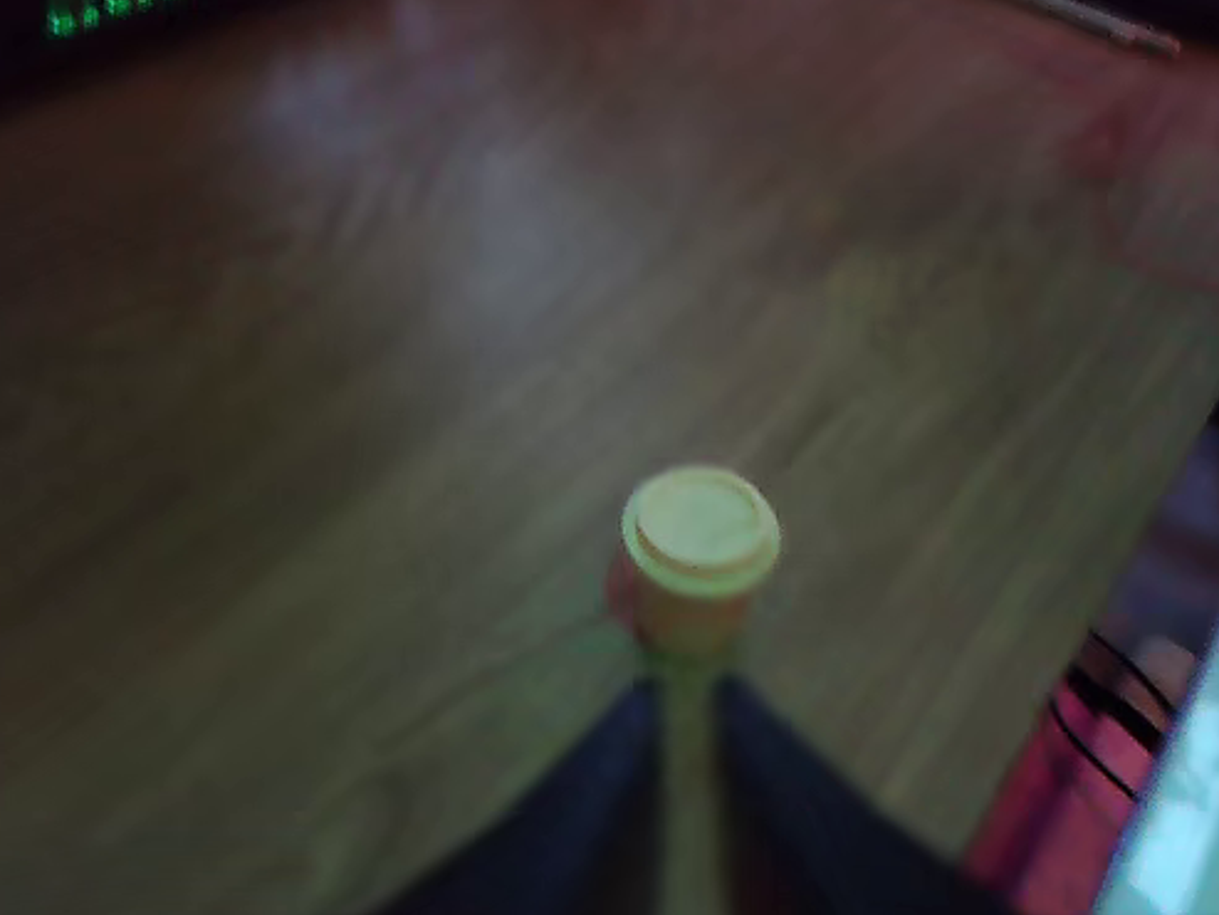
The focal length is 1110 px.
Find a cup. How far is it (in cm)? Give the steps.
Location: (700, 535)
Edges: (692, 465), (717, 651)
Apparent size = √((717 - 692)² + (651 - 465)²) = 188 px
Real size ≈ 4.7 cm
Depth = focal length × real size / apparent size = 1110 × 4.7 / 188 = 27.8 cm
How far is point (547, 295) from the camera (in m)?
0.369
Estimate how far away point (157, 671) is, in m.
0.265
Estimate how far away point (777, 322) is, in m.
0.369
